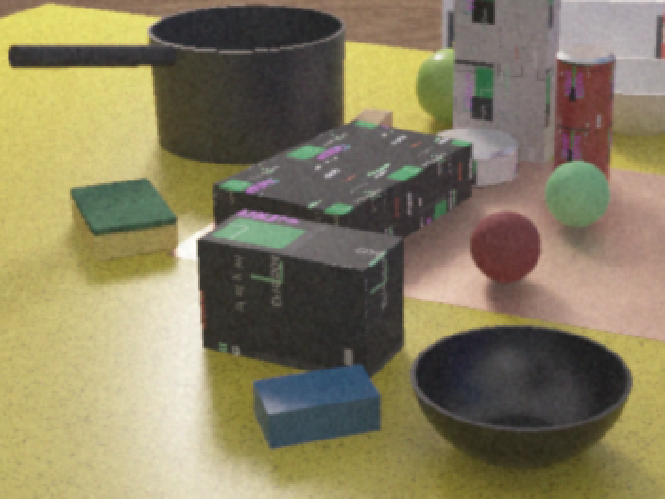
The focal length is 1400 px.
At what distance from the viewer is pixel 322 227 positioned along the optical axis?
997mm

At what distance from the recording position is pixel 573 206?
46.42 inches

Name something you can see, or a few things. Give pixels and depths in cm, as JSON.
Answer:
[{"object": "box", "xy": [507, 59], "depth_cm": 133.8}]

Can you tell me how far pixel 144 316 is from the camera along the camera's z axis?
106.8cm

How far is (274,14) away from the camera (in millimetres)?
1511

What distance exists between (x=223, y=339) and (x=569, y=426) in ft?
0.96

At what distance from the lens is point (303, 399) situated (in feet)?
2.93

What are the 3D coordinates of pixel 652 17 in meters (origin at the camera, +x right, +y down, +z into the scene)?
(0.576, -0.416, 2.470)

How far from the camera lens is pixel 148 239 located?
1.17m

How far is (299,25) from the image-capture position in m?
1.50

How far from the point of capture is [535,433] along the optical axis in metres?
0.80

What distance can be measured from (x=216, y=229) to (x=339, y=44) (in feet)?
1.46

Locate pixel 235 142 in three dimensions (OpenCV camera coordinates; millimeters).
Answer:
(-95, -104, 1368)
